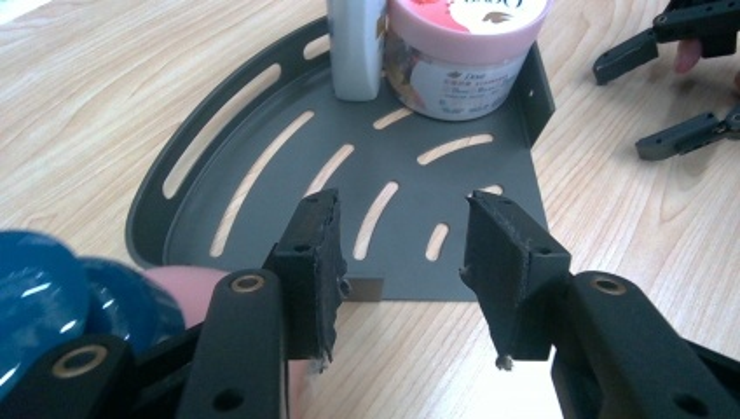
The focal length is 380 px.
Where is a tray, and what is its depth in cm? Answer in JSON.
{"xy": [513, 164], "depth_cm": 24.5}
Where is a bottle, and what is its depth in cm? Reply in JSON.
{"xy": [355, 53], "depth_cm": 22.0}
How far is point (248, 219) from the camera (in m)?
0.224
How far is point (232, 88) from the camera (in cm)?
22.9
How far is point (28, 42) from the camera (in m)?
0.293
